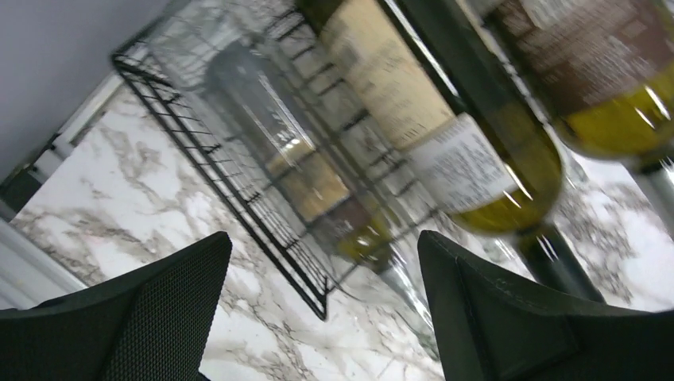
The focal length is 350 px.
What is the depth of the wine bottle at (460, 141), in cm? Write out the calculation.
True size ≈ 6.7 cm
Opposite edges: (416, 173), (522, 98)
Size in pixels = √((522 − 416)² + (173 − 98)²) = 130 px
Depth = focal length × true size ÷ size in pixels = 350 × 6.7 ÷ 130 = 18.0 cm
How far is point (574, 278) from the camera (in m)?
0.208
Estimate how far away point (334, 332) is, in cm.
37.1
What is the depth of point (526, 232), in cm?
20.0
